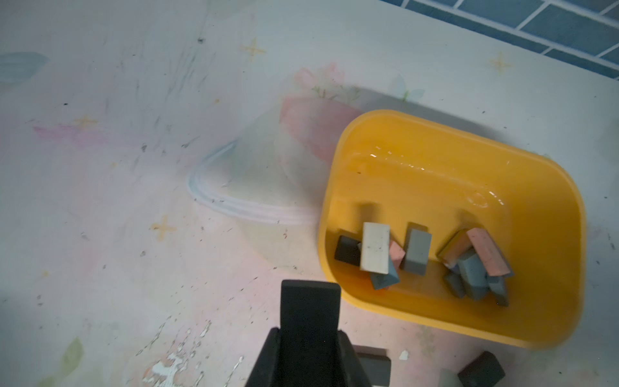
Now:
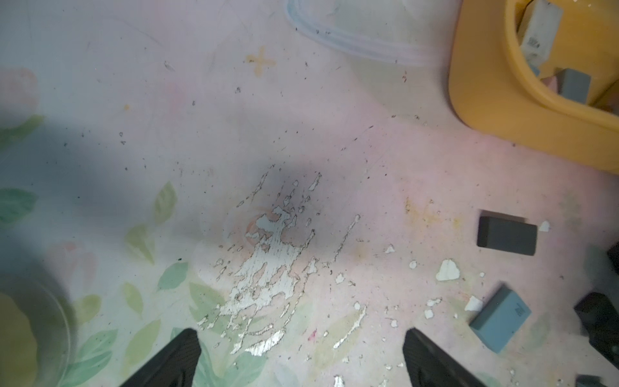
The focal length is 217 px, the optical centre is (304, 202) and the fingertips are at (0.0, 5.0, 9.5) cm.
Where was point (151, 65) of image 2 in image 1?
[69, 236]
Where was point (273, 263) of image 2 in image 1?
out of view
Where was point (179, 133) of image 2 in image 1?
[89, 293]
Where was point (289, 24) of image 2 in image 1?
[189, 195]
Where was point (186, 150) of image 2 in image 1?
[94, 308]
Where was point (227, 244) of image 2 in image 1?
out of view
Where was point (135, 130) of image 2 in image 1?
[51, 293]
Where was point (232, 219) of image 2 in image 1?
[131, 366]
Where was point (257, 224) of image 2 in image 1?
[153, 370]
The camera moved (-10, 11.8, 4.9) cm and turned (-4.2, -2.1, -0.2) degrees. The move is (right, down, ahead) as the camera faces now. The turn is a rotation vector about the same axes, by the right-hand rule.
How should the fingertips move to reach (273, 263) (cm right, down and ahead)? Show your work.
Match in image 1: out of view, so can't triangulate
Estimated depth ≈ 17.4 cm
Right of the camera ≈ -2.5 cm
Down from the camera ≈ 4.5 cm
Offset = (right, down, depth) − fingertips = (-2.5, 4.5, 17.4) − (0.0, 5.0, 9.5) = (-2.5, -0.5, 7.9) cm
Between the fingers? no
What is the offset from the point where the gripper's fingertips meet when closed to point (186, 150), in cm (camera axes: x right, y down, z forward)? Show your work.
Match in image 1: (94, 308)
Lens distortion: small, but non-square pixels can throw off triangulation
Estimated depth ≈ 17.3 cm
Right of the camera ≈ -9.4 cm
Down from the camera ≈ -3.9 cm
Offset = (right, down, depth) − fingertips = (-9.4, -3.9, 17.3) − (0.0, 5.0, 9.5) = (-9.4, -8.9, 7.8) cm
Between the fingers? no
